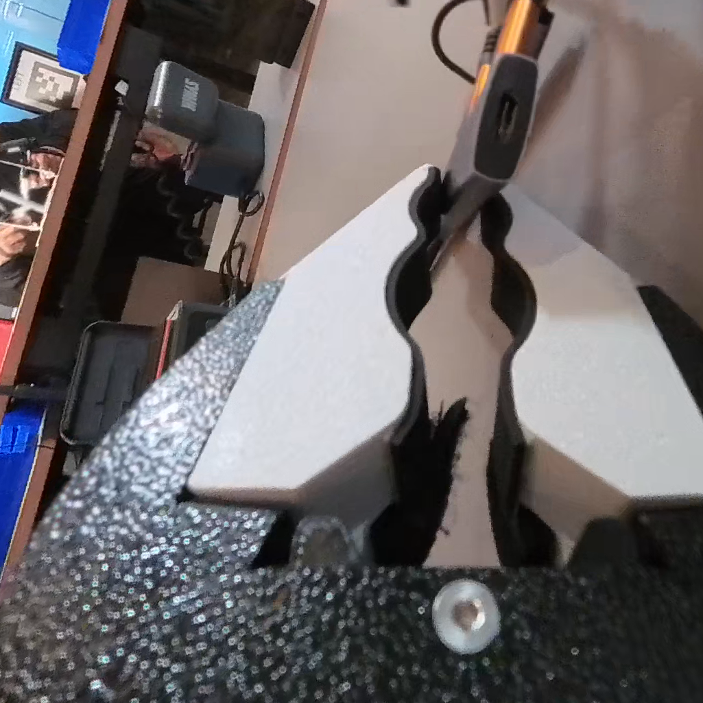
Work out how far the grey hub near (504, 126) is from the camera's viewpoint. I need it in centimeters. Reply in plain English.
The camera sees the grey hub near (504, 126) at a depth of 8.7 cm.

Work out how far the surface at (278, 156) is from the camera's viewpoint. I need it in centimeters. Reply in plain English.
The camera sees the surface at (278, 156) at a depth of 42.2 cm.

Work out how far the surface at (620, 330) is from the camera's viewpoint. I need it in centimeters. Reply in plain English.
The camera sees the surface at (620, 330) at a depth of 8.1 cm.

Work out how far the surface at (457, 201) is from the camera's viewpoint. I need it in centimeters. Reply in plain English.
The camera sees the surface at (457, 201) at a depth of 11.0 cm.

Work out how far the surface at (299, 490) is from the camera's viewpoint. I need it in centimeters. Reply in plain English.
The camera sees the surface at (299, 490) at a depth of 7.1 cm.

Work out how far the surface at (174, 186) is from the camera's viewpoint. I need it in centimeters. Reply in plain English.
The camera sees the surface at (174, 186) at a depth of 159.1 cm.

